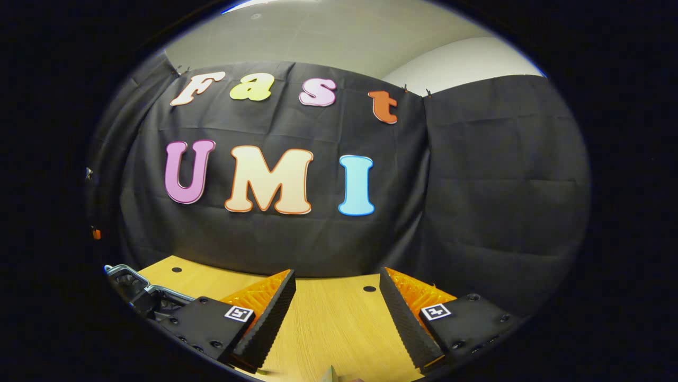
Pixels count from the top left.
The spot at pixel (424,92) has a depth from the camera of 1110 millimeters.
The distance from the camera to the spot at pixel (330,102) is 754 millimeters.
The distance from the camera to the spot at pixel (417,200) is 904 millimeters.
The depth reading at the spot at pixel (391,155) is 849 millimeters.
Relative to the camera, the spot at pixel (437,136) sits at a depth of 894 millimeters.
